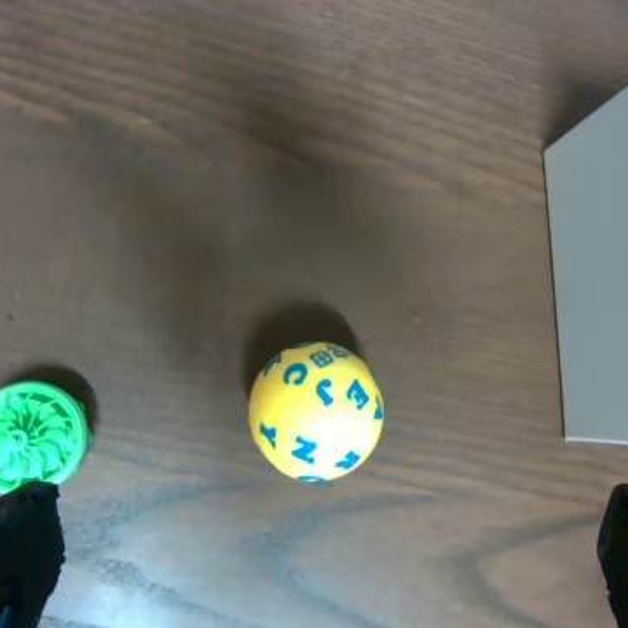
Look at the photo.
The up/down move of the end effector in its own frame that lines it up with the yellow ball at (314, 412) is 3 inches down.
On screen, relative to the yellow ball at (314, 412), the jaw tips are lower.
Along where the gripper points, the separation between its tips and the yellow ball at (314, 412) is 5 inches.
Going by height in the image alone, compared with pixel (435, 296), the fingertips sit lower.
